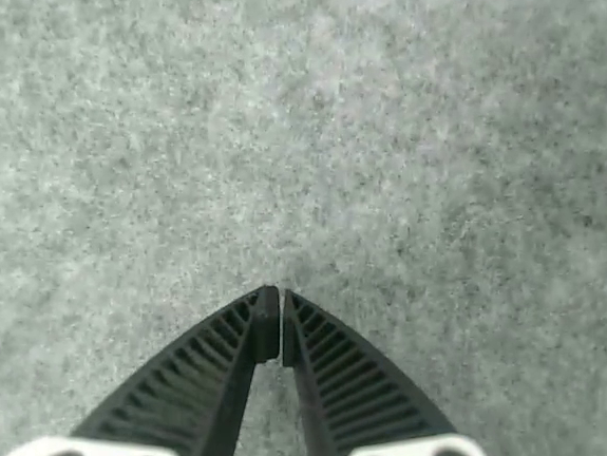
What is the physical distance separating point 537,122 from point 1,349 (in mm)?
168

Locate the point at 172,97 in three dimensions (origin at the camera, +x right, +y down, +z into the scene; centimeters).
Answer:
(-3.9, -3.9, 14.4)

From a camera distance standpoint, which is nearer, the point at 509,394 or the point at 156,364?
the point at 156,364

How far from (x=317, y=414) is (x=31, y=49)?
0.14m

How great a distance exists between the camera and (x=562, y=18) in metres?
0.14

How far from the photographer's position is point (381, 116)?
14.3cm

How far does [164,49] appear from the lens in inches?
5.72

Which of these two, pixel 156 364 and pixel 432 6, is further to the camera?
pixel 432 6

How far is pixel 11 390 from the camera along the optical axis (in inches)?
5.23

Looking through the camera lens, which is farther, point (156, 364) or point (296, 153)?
point (296, 153)

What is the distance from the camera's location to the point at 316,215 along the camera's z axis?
139mm

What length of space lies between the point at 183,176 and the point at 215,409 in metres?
0.07

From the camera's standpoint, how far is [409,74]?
5.65 inches

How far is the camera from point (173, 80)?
0.473 feet

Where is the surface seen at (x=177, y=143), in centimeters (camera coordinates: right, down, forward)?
(-3.7, -2.5, 14.2)

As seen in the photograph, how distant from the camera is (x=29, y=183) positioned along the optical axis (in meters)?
0.14

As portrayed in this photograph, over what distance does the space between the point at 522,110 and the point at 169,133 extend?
0.11m

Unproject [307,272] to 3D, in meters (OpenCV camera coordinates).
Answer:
(0.001, 0.013, 0.137)

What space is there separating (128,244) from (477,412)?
10.8 cm

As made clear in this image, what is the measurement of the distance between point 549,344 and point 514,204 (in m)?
0.04

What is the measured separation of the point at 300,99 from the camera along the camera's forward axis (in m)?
0.14
